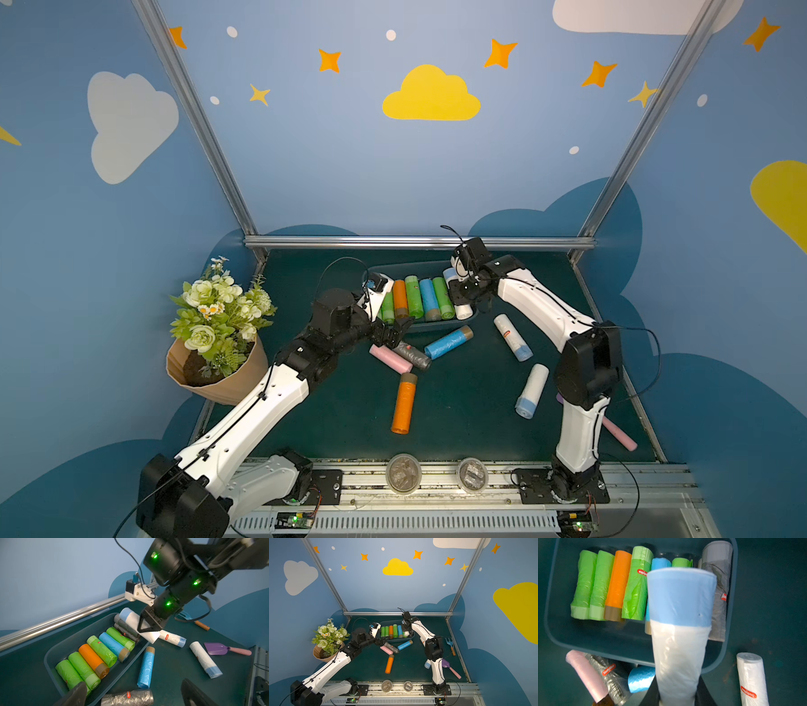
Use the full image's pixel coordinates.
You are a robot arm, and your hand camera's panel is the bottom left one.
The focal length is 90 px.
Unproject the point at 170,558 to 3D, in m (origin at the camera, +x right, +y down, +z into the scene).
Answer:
(0.059, -0.102, 0.145)

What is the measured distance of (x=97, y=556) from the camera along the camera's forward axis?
0.425m

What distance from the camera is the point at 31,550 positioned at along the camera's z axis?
0.978 feet

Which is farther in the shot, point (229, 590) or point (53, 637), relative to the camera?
point (229, 590)

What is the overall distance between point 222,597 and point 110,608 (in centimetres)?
63.4

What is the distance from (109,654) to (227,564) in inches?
13.52

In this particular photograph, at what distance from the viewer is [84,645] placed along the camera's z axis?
1.221 ft

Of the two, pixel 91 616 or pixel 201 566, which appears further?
pixel 91 616

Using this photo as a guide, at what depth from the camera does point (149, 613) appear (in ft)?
0.739

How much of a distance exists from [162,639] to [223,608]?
38.9cm

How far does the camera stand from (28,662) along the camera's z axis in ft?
1.161

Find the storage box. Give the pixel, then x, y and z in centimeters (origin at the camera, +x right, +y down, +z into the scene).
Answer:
(87, 628), at (-19.4, -0.2, 40.1)

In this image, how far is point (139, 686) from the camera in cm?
32.7

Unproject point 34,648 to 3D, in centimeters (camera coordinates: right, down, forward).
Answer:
(-41.1, 7.8, 39.1)

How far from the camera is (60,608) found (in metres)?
0.434

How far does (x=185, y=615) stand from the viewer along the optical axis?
59.2cm

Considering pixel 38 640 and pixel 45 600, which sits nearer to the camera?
pixel 45 600

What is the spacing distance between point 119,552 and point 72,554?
8.73 inches
